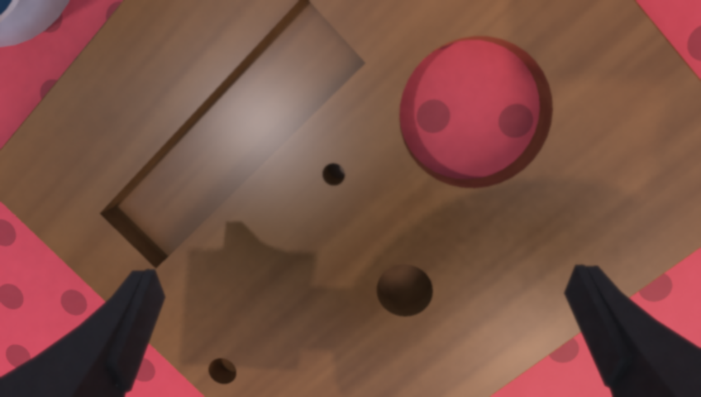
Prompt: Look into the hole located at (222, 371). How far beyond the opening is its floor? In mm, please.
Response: 6 mm

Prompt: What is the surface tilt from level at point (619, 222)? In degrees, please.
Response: 0 degrees

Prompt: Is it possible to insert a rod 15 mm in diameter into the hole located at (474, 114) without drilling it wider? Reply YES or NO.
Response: YES

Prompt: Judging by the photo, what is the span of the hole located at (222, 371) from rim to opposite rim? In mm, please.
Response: 8 mm

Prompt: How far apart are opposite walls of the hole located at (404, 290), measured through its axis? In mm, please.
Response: 14 mm

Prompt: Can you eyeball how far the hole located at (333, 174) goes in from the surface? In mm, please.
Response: 9 mm

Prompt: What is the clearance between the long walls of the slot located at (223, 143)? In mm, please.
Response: 20 mm

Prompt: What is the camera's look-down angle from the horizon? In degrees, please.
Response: 75 degrees

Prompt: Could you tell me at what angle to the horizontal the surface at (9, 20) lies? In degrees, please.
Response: 90 degrees

